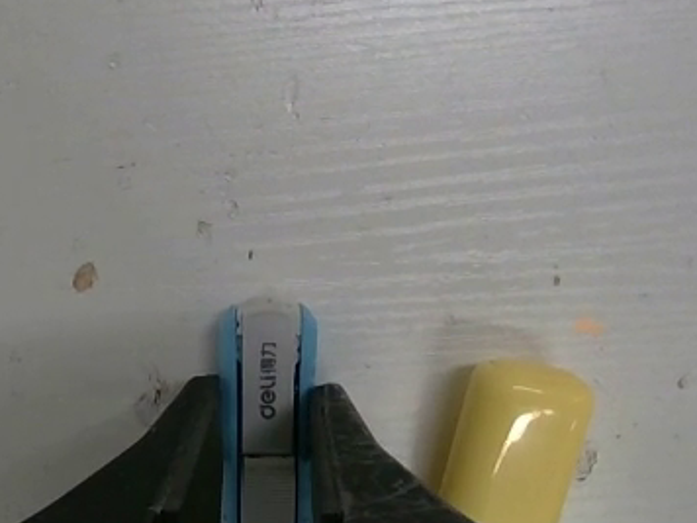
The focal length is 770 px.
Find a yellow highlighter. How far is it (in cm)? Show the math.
Location: (513, 441)
Edge pixels: (457, 430), (576, 463)
Apparent span = √((576 − 457)² + (463 − 430)²) = 123 px
Physical span ≈ 2.3 cm
Distance = focal length × physical span / apparent span = 770 × 2.3 / 123 = 14.4 cm
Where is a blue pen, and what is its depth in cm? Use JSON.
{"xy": [271, 347], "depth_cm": 14.9}
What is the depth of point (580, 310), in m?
0.156
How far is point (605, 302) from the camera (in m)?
0.156
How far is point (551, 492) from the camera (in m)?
0.145
